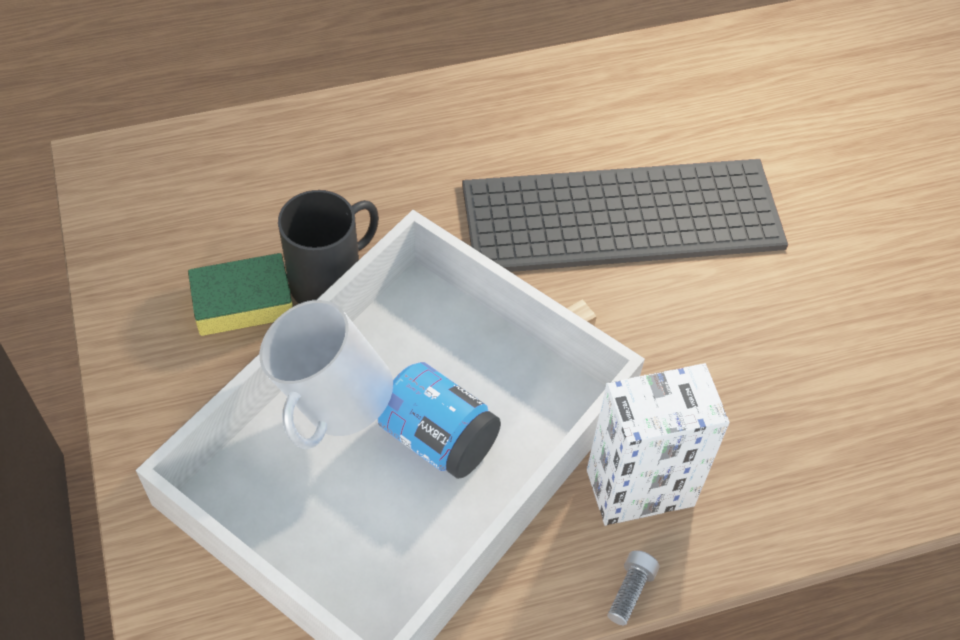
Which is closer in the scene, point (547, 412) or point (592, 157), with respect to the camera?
point (547, 412)

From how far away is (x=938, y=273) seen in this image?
135.4 cm

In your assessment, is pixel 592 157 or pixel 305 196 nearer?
pixel 305 196

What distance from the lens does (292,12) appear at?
2.63 metres

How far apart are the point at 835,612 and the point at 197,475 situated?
115.2cm

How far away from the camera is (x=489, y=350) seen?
4.187 ft

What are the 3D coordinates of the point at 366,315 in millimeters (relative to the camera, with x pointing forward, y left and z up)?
(1297, 123, 5)

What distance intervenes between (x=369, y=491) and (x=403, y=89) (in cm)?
55.2

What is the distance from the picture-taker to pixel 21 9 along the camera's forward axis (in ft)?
8.58

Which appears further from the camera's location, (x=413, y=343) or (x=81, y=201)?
(x=81, y=201)

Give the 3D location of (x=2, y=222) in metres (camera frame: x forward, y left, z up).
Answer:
(2.289, 0.914, 0.187)

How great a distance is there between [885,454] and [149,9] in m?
1.99

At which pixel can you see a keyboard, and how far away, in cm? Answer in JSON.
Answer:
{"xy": [623, 215], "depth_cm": 136.6}

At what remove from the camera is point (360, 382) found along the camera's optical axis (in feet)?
3.64

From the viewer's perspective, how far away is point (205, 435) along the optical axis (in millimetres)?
1158

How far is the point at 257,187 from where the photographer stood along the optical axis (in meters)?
1.40

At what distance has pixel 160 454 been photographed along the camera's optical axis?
1.12 m

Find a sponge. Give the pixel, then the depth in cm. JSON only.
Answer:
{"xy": [239, 293], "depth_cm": 126.9}

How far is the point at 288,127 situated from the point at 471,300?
1.106 feet
